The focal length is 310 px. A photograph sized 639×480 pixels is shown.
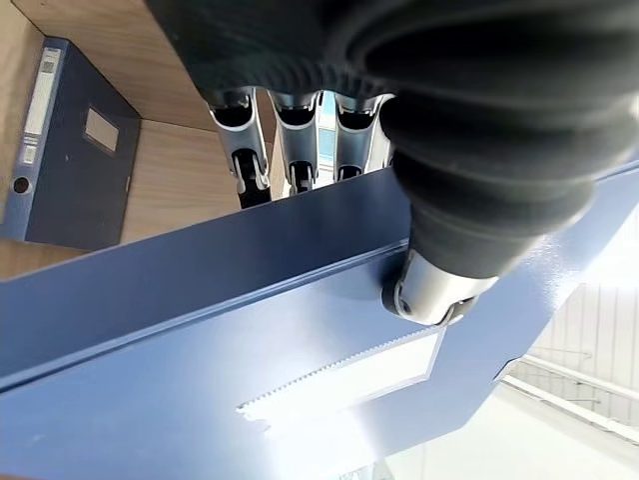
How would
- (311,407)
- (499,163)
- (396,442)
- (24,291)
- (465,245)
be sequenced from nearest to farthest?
(499,163), (465,245), (24,291), (311,407), (396,442)

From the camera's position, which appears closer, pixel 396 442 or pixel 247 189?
pixel 247 189

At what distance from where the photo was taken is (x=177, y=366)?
11.6 cm

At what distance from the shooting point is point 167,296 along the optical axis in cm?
10.8

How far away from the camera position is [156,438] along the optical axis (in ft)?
0.44

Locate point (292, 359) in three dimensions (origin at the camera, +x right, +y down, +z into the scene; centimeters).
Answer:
(-1.5, 4.5, 13.8)

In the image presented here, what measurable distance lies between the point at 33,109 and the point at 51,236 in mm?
176

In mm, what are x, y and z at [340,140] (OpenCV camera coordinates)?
(7, -56, 151)

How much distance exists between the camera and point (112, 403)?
0.357ft

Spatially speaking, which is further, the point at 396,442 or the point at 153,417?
the point at 396,442

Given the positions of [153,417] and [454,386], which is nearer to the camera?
[153,417]

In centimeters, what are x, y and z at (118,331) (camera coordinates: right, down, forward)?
(-6.7, 2.4, 10.1)

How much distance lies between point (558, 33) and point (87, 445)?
0.577ft

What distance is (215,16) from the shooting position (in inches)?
2.43

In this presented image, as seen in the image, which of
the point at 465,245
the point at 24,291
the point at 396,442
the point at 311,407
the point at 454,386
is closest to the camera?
the point at 465,245

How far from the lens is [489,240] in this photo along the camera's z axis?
2.94 inches

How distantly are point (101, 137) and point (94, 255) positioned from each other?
567 mm

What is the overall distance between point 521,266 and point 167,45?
55.7cm

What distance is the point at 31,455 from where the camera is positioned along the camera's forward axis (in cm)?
11.2

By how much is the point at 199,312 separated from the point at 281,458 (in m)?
0.16

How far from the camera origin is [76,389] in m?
0.10

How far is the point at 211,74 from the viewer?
7.9cm

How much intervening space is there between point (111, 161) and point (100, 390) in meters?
0.62
